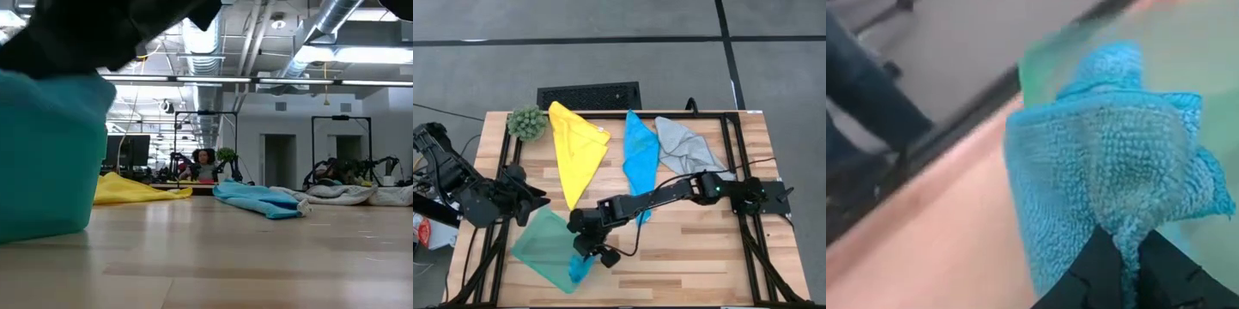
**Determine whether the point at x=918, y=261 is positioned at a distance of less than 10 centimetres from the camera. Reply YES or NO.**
NO

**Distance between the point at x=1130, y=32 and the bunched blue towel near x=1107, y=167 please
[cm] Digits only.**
19.8

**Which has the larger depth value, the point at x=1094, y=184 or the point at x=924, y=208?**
point at x=924, y=208

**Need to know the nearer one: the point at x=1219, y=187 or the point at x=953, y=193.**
point at x=1219, y=187

